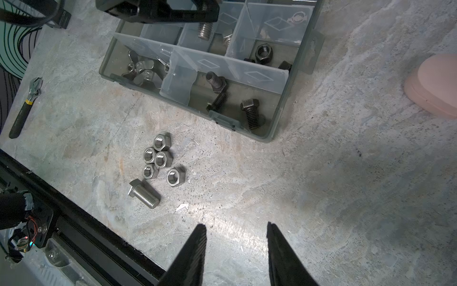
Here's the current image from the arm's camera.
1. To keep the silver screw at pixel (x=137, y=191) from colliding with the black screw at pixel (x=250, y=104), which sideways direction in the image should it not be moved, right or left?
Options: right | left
right
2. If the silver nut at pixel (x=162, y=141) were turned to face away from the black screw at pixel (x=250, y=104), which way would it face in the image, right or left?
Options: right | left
left
